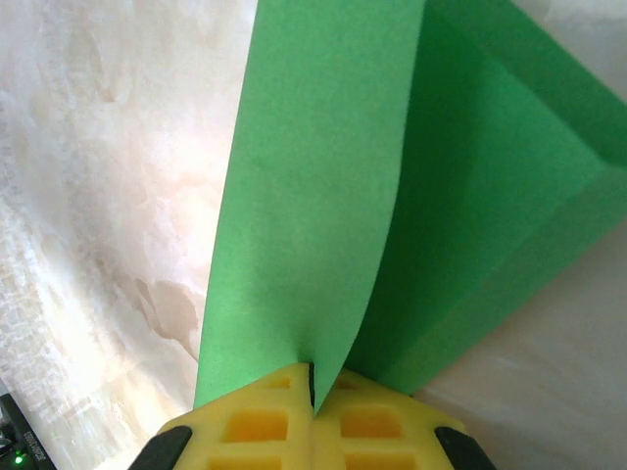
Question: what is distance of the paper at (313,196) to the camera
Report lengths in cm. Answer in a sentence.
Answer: Seen from the camera, the paper at (313,196) lies at a depth of 7.8 cm.

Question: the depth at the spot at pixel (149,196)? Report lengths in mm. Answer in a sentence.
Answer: From the viewpoint of this photo, the spot at pixel (149,196) is 128 mm away.

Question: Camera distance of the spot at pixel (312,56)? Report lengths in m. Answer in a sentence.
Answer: The spot at pixel (312,56) sits 0.070 m from the camera.

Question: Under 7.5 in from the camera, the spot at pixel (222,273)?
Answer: yep

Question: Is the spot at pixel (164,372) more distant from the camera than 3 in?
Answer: yep

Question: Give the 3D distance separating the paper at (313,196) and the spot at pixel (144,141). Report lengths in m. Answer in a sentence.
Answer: The spot at pixel (144,141) lies at a distance from the paper at (313,196) of about 0.073 m.

